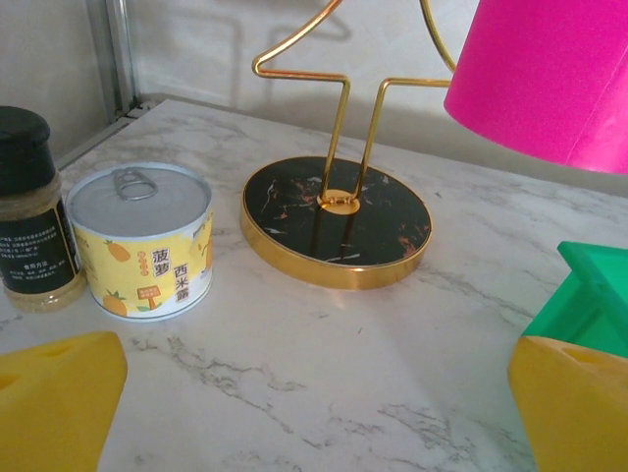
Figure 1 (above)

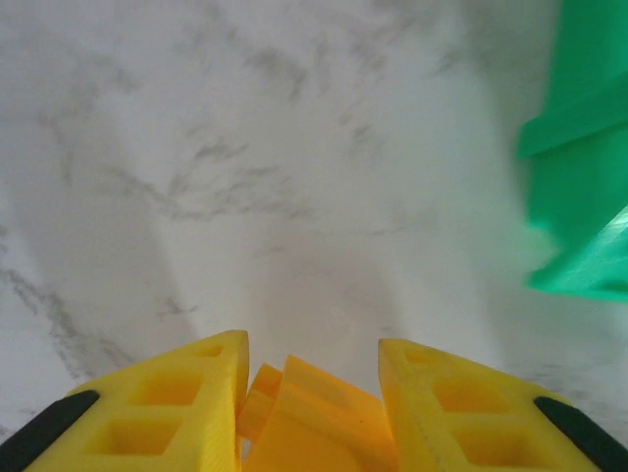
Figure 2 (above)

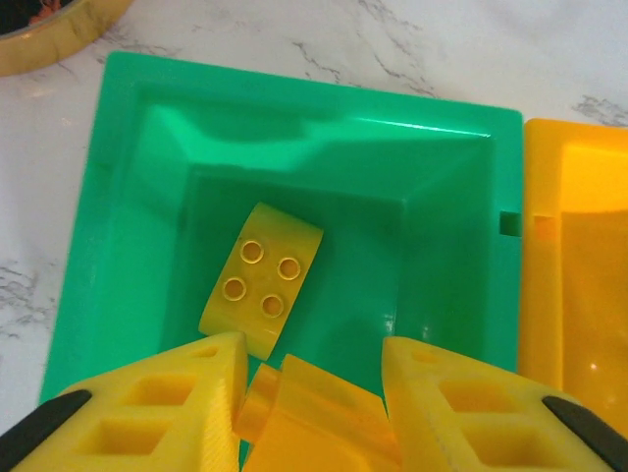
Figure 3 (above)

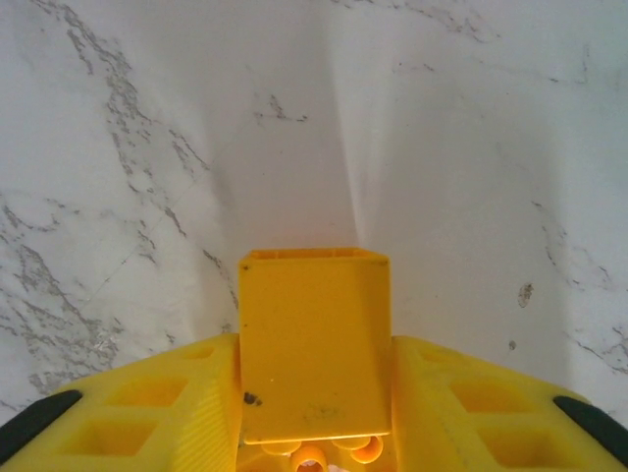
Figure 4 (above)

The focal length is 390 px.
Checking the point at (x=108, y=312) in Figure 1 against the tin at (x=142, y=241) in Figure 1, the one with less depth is the tin at (x=142, y=241) in Figure 1.
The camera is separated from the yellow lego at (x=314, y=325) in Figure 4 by 8.2 cm.
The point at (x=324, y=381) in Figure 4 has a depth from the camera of 8.2 cm.
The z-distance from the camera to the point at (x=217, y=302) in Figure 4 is 10.9 cm.
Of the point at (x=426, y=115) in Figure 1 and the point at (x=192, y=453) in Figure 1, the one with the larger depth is the point at (x=426, y=115) in Figure 1.
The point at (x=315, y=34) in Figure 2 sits 15.4 cm from the camera.
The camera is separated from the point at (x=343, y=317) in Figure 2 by 15.2 cm.
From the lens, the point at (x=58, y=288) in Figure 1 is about 21.3 cm away.
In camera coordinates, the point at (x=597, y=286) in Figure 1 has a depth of 18.3 cm.
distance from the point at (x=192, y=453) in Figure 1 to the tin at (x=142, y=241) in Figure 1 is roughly 10.1 cm
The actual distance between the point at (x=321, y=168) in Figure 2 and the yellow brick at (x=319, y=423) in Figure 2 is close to 9.6 cm.
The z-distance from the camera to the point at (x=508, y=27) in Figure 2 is 15.9 cm.
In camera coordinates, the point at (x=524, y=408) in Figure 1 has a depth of 8.9 cm.
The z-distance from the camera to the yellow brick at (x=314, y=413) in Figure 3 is 8.1 cm.
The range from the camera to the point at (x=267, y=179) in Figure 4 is 10.9 cm.
